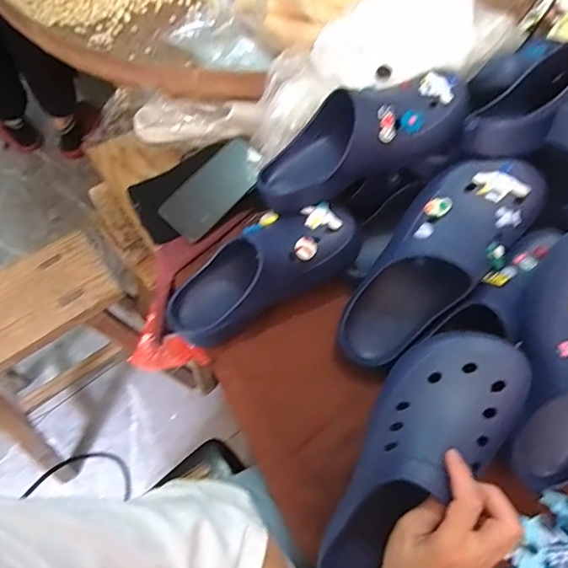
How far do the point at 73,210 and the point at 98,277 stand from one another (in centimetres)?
96.9

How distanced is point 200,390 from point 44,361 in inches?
17.53

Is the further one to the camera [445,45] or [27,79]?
[27,79]

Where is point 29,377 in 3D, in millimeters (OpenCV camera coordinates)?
(-692, 256, 1288)

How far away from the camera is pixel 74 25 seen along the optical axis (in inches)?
34.90

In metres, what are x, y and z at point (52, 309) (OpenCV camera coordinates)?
(-0.399, 0.044, 0.817)

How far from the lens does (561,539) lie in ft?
1.67

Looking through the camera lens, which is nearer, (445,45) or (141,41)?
(445,45)

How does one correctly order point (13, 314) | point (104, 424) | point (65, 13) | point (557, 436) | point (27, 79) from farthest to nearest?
point (27, 79)
point (104, 424)
point (65, 13)
point (13, 314)
point (557, 436)

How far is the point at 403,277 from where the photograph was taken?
599 millimetres

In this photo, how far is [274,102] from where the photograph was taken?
0.65 m

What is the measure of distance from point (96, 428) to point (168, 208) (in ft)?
2.65

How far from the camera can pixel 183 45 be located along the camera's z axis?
34.08 inches

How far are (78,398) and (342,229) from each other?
3.231 feet

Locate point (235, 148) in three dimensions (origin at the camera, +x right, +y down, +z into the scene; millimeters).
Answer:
(-71, -198, 694)

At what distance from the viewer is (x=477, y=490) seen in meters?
0.38

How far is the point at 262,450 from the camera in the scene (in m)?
0.59

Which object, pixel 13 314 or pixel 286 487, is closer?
pixel 286 487

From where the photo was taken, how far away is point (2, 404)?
2.952ft

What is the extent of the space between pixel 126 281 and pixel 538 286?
117.3 cm

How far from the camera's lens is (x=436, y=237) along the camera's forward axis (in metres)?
0.54

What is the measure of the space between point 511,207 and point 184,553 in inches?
18.88

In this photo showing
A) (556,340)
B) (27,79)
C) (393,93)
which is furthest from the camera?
(27,79)
